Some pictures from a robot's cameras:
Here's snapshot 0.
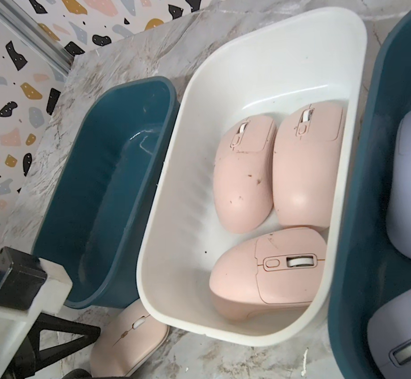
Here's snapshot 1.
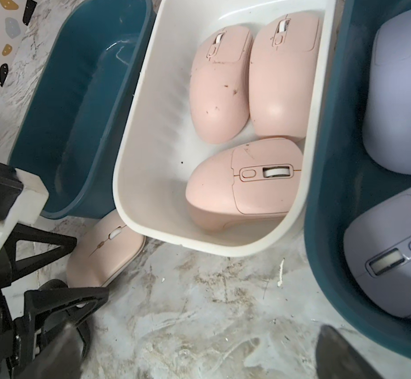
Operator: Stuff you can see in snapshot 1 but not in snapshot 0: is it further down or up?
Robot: Down
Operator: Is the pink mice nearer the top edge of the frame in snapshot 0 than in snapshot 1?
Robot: No
